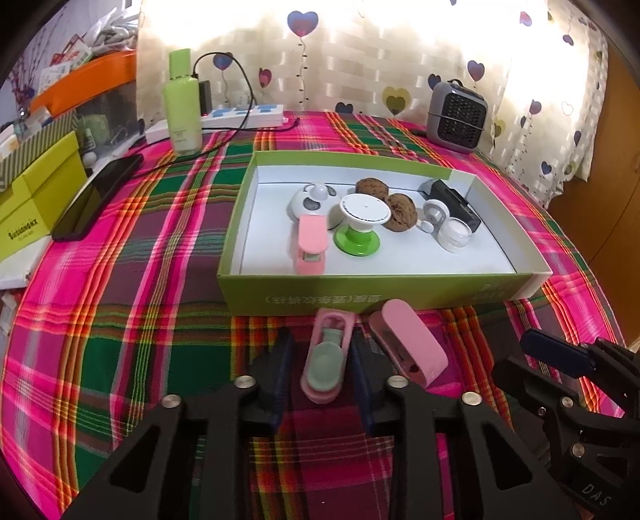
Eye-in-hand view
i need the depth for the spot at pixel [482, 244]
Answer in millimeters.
about 195 millimeters
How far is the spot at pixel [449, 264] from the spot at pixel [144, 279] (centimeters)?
about 22.8 centimeters
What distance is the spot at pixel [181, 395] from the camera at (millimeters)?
about 100 millimeters
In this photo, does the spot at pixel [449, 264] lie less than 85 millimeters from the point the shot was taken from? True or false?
false
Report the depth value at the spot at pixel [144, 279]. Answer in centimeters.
about 14.3 centimeters
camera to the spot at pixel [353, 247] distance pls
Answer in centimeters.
about 16.7 centimeters
